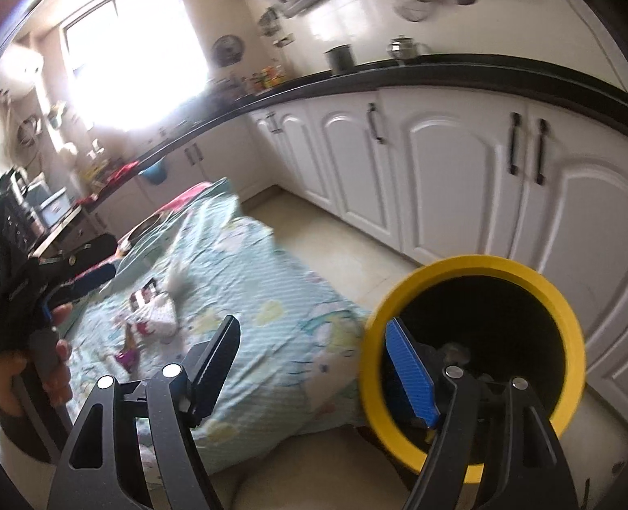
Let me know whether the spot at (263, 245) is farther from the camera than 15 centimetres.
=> Yes
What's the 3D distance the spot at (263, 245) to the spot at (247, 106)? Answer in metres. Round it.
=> 1.32 metres
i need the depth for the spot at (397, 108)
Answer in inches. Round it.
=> 21 inches
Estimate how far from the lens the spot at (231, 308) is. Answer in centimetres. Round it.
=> 29 centimetres
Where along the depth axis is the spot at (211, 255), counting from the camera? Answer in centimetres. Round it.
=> 38 centimetres
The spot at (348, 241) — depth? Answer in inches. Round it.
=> 48 inches
